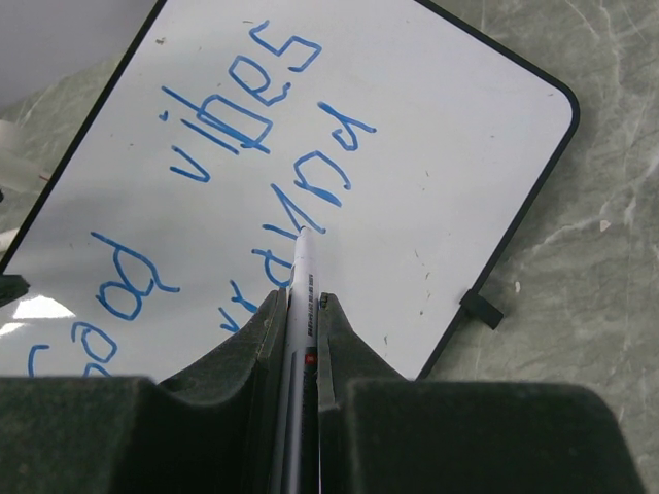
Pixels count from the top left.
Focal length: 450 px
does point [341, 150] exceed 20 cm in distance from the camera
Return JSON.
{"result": true}
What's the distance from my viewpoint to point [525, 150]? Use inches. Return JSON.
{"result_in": 13}
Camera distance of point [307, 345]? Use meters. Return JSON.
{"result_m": 0.11}
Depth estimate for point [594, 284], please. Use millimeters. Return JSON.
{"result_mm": 314}
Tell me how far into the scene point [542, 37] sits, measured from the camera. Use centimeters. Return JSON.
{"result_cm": 38}
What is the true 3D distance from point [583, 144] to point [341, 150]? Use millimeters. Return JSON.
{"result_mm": 190}
